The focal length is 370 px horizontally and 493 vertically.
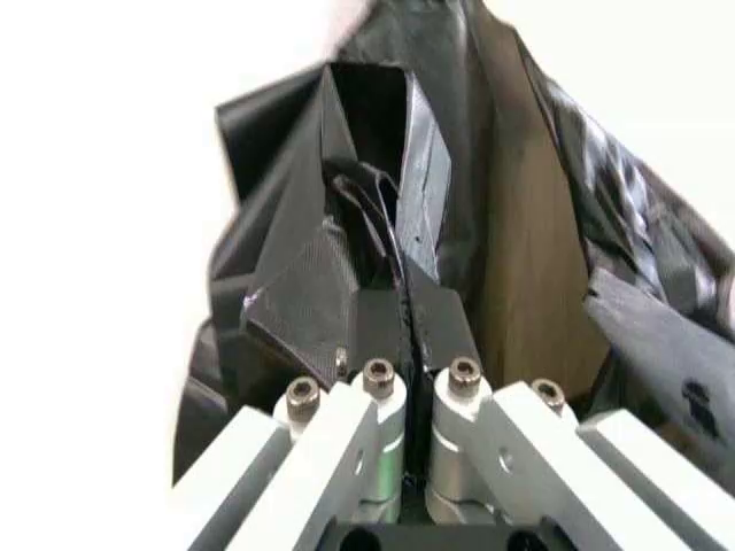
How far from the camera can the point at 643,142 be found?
0.333m

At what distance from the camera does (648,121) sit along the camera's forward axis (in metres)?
0.330

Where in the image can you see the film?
[368, 219]

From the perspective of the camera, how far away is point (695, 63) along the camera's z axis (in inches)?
13.58

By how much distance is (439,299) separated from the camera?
0.124 metres

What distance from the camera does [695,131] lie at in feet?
1.204

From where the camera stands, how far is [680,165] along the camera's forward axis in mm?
366

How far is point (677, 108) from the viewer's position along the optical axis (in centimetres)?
34.7
